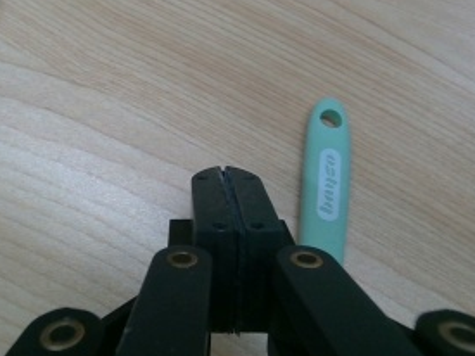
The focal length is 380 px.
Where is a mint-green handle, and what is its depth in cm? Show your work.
Position in the image: (329, 182)
Endpoints: (300, 178), (349, 181)
Span in the image = √((349 - 300)² + (181 - 178)²) = 49 px
Actual span ≈ 1.5 cm
Distance from the camera = focal length × actual span / span in the image = 380 × 1.5 / 49 = 11.6 cm
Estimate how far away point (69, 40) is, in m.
0.146
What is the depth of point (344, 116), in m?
0.131
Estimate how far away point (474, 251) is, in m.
0.122
